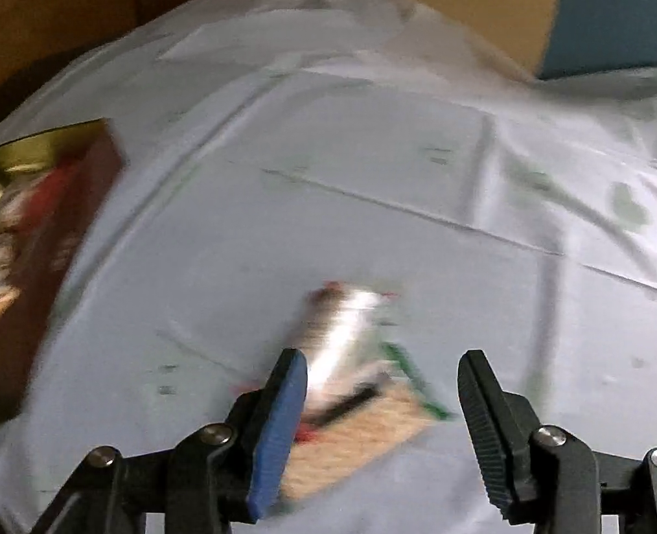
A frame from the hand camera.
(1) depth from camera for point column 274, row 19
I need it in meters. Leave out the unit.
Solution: 0.58
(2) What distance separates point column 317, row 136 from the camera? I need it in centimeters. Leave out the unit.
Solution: 36
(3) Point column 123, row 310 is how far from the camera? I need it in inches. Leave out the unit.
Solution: 10
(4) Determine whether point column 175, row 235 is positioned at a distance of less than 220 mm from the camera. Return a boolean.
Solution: false
